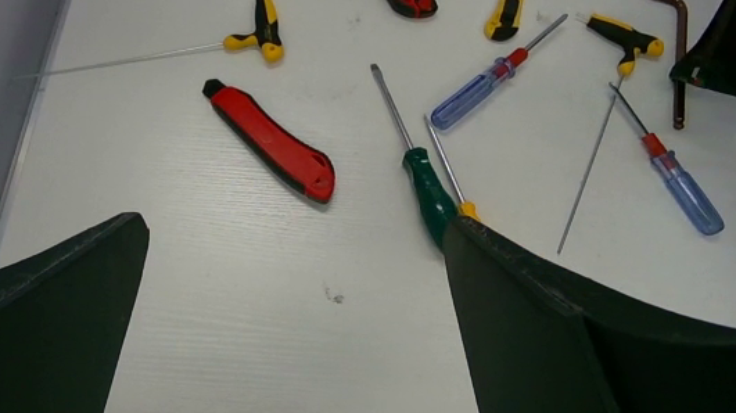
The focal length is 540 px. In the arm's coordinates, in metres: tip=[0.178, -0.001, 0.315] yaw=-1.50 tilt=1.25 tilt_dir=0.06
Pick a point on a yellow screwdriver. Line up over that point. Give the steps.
Yellow screwdriver: pixel (266, 36)
Spot straight below the gripper: (288, 323)
Error right in the image ≈ -0.028 m
Error up in the image ≈ 0.260 m
Image right, in the arm's axes = (cos(yaw), sin(yaw)) = (cos(-1.50), sin(-1.50)) = (0.071, -0.997)
Image up, in the arm's axes = (-sin(yaw), cos(yaw)) = (0.997, 0.071)
Move = error right × image right + error up × image up = -0.028 × (0.071, -0.997) + 0.260 × (0.997, 0.071) = (0.257, 0.046) m
Goal = tip + move = (0.178, -0.001) + (0.257, 0.046) = (0.435, 0.045) m
Distance to move = √(0.257² + 0.046²) = 0.261 m
Lined up before moving (within 0.02 m)? 0.261 ≥ 0.02, so no
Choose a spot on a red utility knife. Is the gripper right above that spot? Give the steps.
Red utility knife: pixel (307, 169)
Spot straight below the gripper: (288, 323)
Error right in the image ≈ 0.012 m
Error up in the image ≈ 0.124 m
Image right, in the arm's axes = (cos(yaw), sin(yaw)) = (cos(-1.50), sin(-1.50)) = (0.071, -0.997)
Image up, in the arm's axes = (-sin(yaw), cos(yaw)) = (0.997, 0.071)
Move = error right × image right + error up × image up = 0.012 × (0.071, -0.997) + 0.124 × (0.997, 0.071) = (0.124, -0.003) m
Goal = tip + move = (0.178, -0.001) + (0.124, -0.003) = (0.302, -0.004) m
Distance to move = √(0.124² + (-0.003)²) = 0.124 m
Lined up (within 0.02 m)? 0.124 ≥ 0.02, so no
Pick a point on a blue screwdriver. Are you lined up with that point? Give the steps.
Blue screwdriver: pixel (478, 89)
Spot straight below the gripper: (288, 323)
Error right in the image ≈ 0.171 m
Error up in the image ≈ 0.211 m
Image right, in the arm's axes = (cos(yaw), sin(yaw)) = (cos(-1.50), sin(-1.50)) = (0.071, -0.997)
Image up, in the arm's axes = (-sin(yaw), cos(yaw)) = (0.997, 0.071)
Move = error right × image right + error up × image up = 0.171 × (0.071, -0.997) + 0.211 × (0.997, 0.071) = (0.223, -0.156) m
Goal = tip + move = (0.178, -0.001) + (0.223, -0.156) = (0.401, -0.157) m
Distance to move = √(0.223² + (-0.156)²) = 0.272 m
Lined up (within 0.02 m)? 0.272 ≥ 0.02, so no
